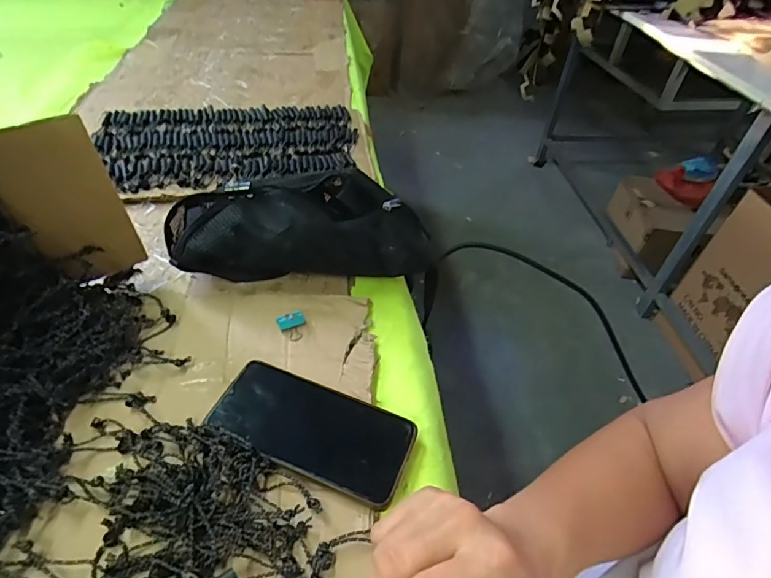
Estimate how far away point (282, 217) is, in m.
0.443
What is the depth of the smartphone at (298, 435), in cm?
36.7
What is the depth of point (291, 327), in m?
0.441
